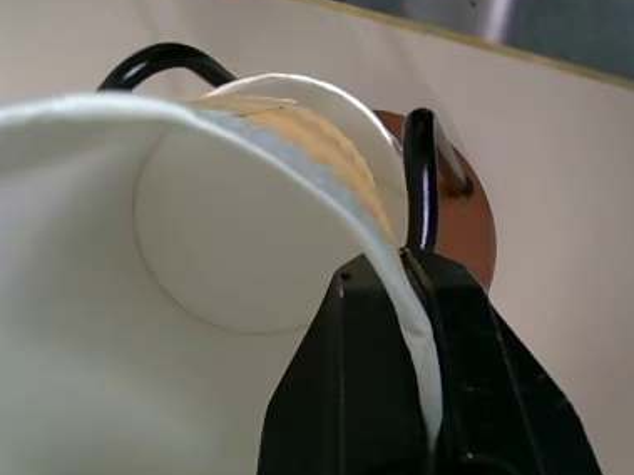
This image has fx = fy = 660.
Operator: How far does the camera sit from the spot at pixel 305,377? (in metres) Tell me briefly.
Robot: In camera coordinates, the spot at pixel 305,377 has a depth of 0.065 m.
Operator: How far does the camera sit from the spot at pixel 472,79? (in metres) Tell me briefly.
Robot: In camera coordinates, the spot at pixel 472,79 has a depth of 0.257 m.
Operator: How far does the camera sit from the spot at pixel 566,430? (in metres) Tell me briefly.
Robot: In camera coordinates, the spot at pixel 566,430 has a depth of 0.061 m.
